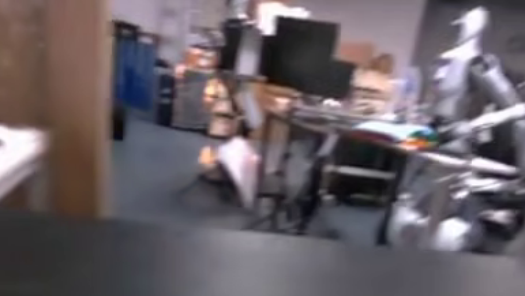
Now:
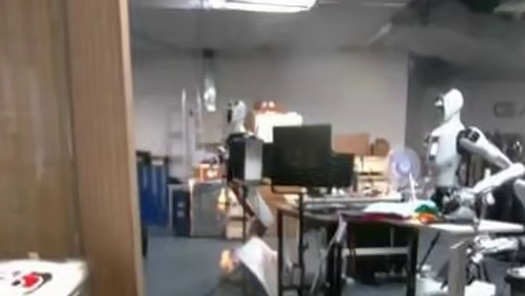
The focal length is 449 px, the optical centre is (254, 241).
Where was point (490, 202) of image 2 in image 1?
[486, 139]
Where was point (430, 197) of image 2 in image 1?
[426, 123]
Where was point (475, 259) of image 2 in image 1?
[457, 196]
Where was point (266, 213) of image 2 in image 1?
[254, 113]
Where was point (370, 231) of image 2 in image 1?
[358, 149]
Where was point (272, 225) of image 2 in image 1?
[258, 127]
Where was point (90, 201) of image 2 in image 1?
[57, 64]
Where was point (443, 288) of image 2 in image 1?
[420, 220]
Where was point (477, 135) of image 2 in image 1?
[491, 65]
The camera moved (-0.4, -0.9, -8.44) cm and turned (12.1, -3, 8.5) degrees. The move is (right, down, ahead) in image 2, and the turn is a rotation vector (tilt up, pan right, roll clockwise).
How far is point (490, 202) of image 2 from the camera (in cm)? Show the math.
In image 1: (486, 139)
Lens distortion: small
With the camera's turn undone = (486, 139) rotated by (-12.1, 3, -8.5) degrees = (498, 199)
Disparity in x = 498 - 490 = 8 px, too small to triangulate
Estimated depth ≈ 268.9 cm
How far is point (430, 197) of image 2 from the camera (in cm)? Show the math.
In image 1: (426, 123)
Lens distortion: small
With the camera's turn undone = (426, 123) rotated by (-12.1, 3, -8.5) degrees = (434, 194)
Disparity in x = 434 - 430 = 4 px, too small to triangulate
Estimated depth ≈ 297.4 cm
